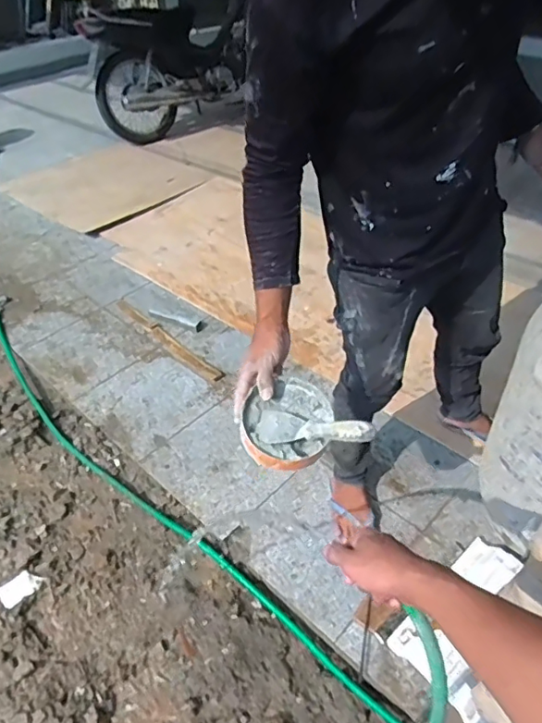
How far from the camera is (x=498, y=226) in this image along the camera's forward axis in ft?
3.427

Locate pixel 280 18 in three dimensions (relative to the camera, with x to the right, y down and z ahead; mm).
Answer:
(12, -416, 654)

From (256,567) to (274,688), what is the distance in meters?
0.282

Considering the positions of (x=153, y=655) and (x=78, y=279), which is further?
(x=78, y=279)

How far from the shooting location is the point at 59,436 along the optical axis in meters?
1.796

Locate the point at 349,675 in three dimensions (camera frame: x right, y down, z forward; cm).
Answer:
(18.4, 73.9, 127.2)

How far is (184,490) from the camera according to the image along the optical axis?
5.324 feet

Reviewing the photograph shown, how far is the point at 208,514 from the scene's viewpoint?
5.114 feet

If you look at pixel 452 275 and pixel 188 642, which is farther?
pixel 188 642

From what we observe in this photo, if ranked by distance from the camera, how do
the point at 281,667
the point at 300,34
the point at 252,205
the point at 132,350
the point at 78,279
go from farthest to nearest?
the point at 78,279 → the point at 132,350 → the point at 281,667 → the point at 252,205 → the point at 300,34

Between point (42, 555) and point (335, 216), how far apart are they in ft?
4.059

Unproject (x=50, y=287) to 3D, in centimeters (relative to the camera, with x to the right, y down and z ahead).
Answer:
(-96.9, -32.3, 237.5)

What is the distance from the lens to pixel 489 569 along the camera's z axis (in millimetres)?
1394

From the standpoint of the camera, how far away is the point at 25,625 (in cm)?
140.9

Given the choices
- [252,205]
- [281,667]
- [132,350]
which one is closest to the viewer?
[252,205]

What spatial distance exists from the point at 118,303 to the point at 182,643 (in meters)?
1.385

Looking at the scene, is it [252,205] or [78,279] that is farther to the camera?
[78,279]

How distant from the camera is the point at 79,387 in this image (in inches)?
75.79

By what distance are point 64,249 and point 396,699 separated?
7.526 ft

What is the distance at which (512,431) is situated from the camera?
1.179 m

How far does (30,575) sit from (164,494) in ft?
1.355

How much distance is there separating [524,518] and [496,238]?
0.635 meters

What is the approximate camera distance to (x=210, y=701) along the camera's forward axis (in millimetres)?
1259
